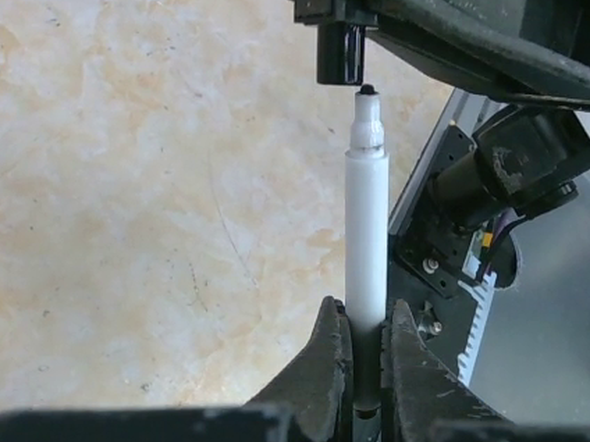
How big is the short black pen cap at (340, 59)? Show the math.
Actual size ≈ 1.1 cm
Edge pixels: (340, 22), (340, 85)
Size in the image = 85 - 22 = 63 px
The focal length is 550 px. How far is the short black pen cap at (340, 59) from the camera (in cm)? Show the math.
Depth = focal length · actual size / size in the image = 550 · 1.1 / 63 = 9.6 cm
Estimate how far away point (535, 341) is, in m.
0.532
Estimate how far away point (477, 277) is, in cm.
50.4
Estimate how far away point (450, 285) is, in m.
0.475
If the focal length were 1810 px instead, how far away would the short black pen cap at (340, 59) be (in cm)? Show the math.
Depth = focal length · actual size / size in the image = 1810 · 1.1 / 63 = 31.6 cm
